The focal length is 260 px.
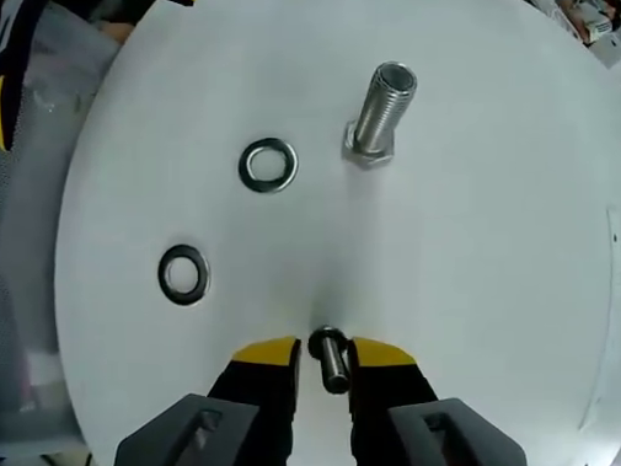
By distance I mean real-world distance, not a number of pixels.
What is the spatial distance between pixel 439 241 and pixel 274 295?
101mm

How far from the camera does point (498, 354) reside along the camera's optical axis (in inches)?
5.22

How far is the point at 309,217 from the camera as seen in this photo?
14.6 centimetres

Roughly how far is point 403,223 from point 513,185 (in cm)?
10.2

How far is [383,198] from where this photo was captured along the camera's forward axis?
0.483ft

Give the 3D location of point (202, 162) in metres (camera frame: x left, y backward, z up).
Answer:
(0.068, -0.151, 0.044)

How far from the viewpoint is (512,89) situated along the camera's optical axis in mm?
165

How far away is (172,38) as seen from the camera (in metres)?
0.171

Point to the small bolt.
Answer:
(331,363)

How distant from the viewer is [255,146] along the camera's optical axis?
0.151 meters

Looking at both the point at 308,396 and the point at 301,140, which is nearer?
the point at 308,396

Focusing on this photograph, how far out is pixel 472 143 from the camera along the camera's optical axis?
154 millimetres

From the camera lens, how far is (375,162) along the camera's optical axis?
14.8 centimetres

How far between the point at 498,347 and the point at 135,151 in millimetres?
293

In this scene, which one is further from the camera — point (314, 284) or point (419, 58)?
point (419, 58)

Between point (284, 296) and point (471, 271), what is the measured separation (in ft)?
0.380

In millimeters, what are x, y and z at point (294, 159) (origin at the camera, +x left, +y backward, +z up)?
(9, -150, 43)
